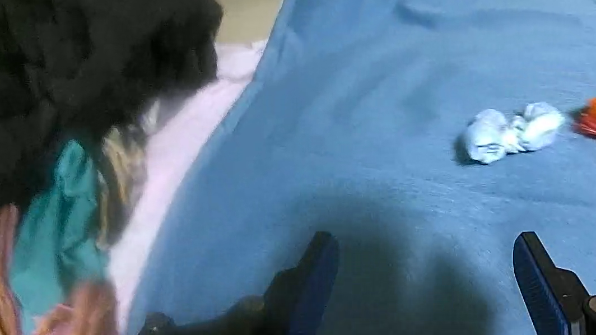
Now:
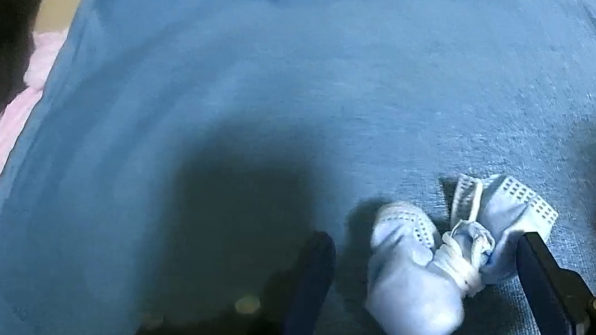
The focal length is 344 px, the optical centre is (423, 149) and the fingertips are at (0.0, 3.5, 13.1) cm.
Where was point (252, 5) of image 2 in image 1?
[416, 30]
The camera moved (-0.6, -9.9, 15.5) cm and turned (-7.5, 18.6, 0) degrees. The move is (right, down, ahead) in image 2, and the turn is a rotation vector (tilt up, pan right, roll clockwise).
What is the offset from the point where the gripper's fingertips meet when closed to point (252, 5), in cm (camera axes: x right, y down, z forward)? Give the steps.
Same point in image 1: (416, 30)
Lens distortion: too large to triangulate
Depth by eye ≈ 24.2 cm
Right of the camera ≈ -14.1 cm
Down from the camera ≈ -11.9 cm
From the fingertips = (right, down, depth) - fingertips = (-14.1, -11.9, 24.2) - (0.0, 3.5, 13.1) = (-14.1, -15.4, 11.1) cm
If I closed now, would that point be between the fingertips? no
